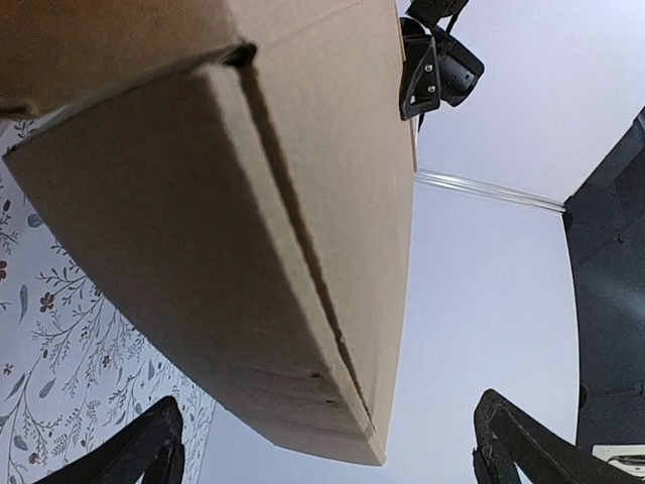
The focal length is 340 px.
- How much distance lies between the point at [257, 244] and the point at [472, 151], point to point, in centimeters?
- It's about 98.0 cm.
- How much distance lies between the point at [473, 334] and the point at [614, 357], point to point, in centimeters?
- It's about 263.0 cm.
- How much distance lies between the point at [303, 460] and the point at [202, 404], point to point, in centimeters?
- It's about 25.9 cm.
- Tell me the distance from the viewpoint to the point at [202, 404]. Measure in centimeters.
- 63.1 cm from the camera.
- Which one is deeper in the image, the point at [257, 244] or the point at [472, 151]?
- I'd go with the point at [472, 151].
